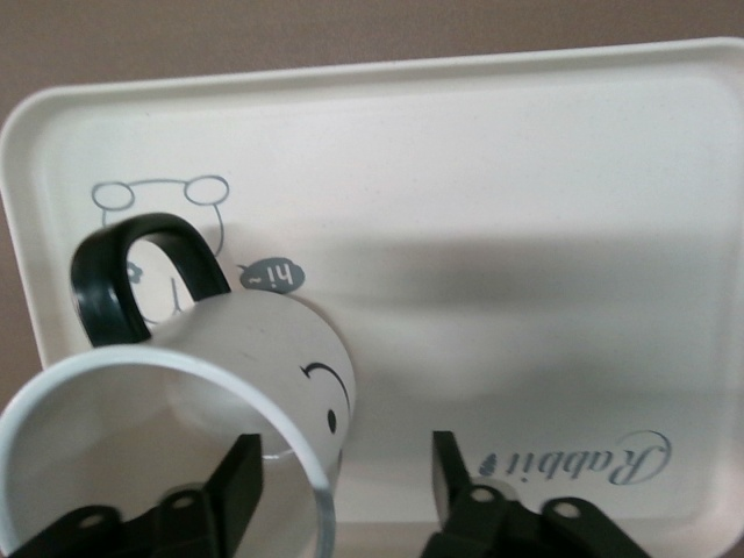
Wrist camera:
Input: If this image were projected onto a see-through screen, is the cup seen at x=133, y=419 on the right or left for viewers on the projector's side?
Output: Left.
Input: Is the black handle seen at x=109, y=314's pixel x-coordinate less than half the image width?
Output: Yes.
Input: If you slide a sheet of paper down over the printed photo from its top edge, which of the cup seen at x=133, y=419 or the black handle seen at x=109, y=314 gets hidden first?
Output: The black handle.
